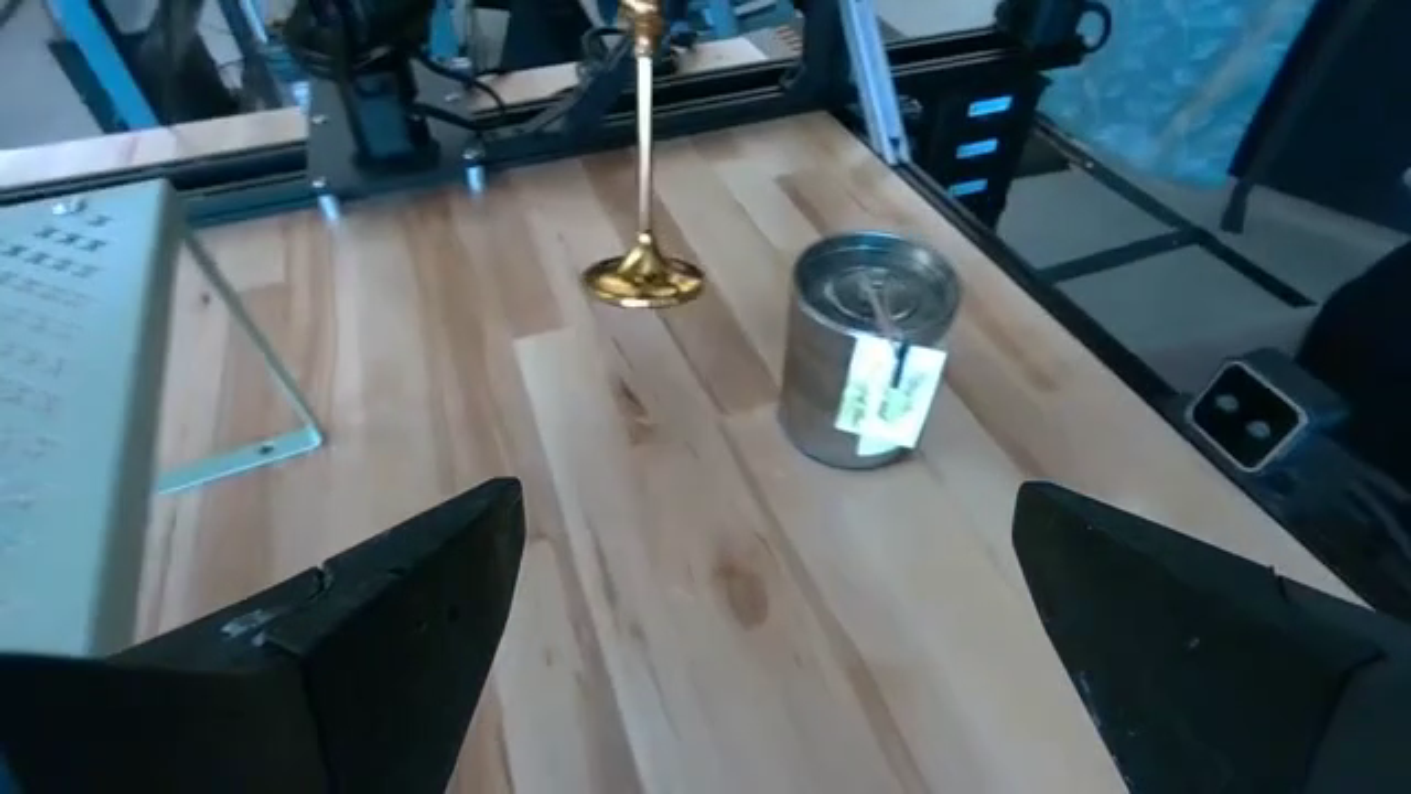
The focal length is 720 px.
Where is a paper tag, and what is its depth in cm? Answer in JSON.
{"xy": [889, 395], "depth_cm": 31.2}
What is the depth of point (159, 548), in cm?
33.6
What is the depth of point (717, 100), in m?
0.62
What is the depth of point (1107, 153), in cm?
240.3
